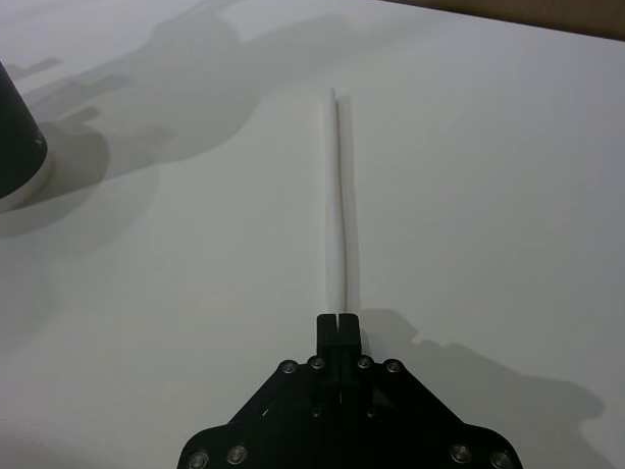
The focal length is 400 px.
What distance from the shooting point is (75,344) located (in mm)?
177

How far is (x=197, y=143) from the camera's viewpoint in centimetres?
25.1

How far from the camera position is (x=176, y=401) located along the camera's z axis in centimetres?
16.2

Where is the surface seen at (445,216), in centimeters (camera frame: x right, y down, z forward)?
(7.1, -1.0, 21.4)

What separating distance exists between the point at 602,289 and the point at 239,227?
0.179 m

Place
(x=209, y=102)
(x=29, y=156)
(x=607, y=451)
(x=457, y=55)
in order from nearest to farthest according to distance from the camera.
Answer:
(x=607, y=451)
(x=29, y=156)
(x=209, y=102)
(x=457, y=55)

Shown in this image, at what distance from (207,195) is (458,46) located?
0.729ft

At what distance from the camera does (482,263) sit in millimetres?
196

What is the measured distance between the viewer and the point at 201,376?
0.167 metres

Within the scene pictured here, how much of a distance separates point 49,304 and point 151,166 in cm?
9.5

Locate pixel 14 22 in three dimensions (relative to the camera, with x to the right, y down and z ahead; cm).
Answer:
(-25.7, -18.3, 34.1)

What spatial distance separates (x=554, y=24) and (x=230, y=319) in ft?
1.093

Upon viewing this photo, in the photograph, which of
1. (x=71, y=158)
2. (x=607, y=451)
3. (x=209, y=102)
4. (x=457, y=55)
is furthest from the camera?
(x=457, y=55)

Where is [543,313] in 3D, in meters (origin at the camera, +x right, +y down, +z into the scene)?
(0.105, 0.036, 0.180)

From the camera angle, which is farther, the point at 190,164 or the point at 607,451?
the point at 190,164

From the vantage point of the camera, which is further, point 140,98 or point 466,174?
point 140,98

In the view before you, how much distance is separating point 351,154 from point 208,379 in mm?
149

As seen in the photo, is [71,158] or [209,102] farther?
[209,102]

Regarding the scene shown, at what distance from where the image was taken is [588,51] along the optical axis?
0.963 ft

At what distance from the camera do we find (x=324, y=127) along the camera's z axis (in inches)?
10.11

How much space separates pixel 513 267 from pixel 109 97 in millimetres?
280

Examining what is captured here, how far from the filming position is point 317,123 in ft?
0.850

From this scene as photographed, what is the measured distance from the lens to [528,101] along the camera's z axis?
26.6 centimetres
